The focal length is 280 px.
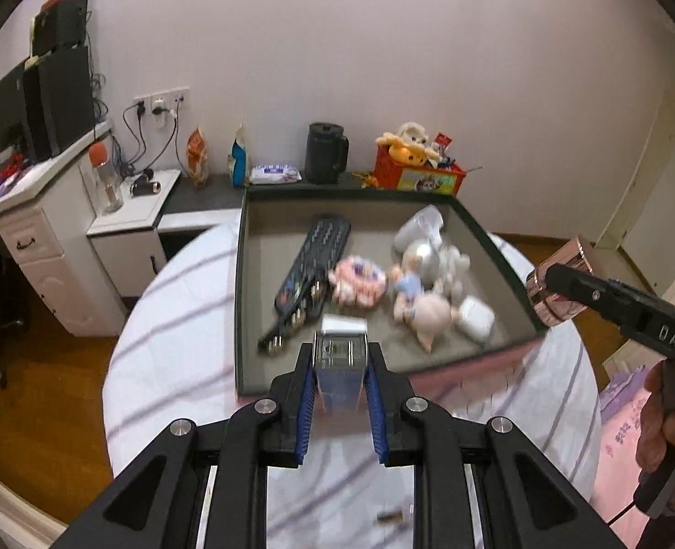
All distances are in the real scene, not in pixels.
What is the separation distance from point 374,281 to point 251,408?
207 millimetres

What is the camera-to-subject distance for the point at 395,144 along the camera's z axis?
0.906 meters

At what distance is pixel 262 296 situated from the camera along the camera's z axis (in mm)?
269

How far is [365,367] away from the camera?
0.325ft

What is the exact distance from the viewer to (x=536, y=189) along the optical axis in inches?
56.41

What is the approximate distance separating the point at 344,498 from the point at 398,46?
4.090 ft

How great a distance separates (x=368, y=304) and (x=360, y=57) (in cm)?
102.2

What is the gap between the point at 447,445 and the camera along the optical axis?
0.054 meters

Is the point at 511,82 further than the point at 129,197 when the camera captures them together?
Yes

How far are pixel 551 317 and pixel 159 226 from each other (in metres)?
0.989

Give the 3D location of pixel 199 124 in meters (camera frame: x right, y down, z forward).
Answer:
(-0.536, -0.585, 0.889)

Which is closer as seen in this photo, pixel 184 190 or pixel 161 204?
pixel 161 204

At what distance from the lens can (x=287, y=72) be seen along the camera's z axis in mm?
830

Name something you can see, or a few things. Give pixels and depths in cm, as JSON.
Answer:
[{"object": "jar", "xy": [570, 257], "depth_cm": 12.7}, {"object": "black jug", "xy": [325, 152], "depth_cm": 95.3}, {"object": "white earbud case", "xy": [476, 319], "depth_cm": 25.5}, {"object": "red toy box", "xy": [417, 173], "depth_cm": 97.3}, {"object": "black remote", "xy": [314, 264], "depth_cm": 28.6}]

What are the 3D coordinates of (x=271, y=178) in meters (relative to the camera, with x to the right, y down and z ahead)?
(-0.251, -0.361, 1.004)

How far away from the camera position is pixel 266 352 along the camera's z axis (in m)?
0.226

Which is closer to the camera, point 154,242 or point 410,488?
point 410,488

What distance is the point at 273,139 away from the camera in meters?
1.012
